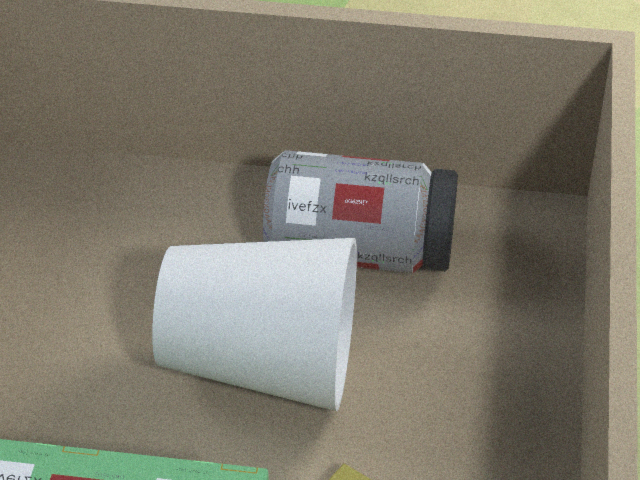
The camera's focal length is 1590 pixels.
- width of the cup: 0.076 metres
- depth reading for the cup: 0.799 metres
